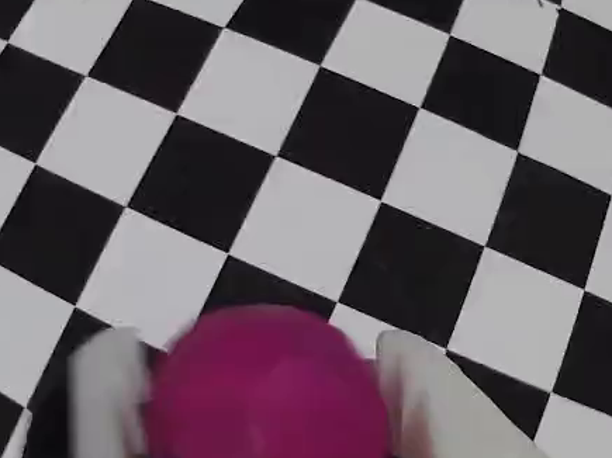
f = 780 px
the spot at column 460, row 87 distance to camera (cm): 14.3
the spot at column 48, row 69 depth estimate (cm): 14.0
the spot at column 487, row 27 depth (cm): 14.9
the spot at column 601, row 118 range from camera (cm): 14.3
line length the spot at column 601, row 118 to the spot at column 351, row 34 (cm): 5.3
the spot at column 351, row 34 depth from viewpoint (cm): 14.6
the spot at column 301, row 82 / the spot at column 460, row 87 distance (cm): 3.0
